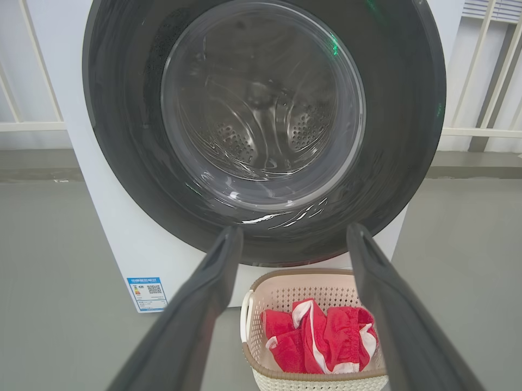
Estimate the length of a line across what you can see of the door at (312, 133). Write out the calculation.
Real size: about 52.6 cm
Edge pixels: (94, 133), (440, 133)
Size in the image = 440 - 94 = 346 px
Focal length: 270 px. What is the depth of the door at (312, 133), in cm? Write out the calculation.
Distance = focal length * real size / size in the image = 270 * 52.6 / 346 = 41.0 cm
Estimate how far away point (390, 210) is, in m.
0.471
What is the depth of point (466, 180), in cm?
153.7
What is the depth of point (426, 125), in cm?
39.8
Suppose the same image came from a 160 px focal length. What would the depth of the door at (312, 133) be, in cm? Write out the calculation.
Distance = focal length * real size / size in the image = 160 * 52.6 / 346 = 24.3 cm
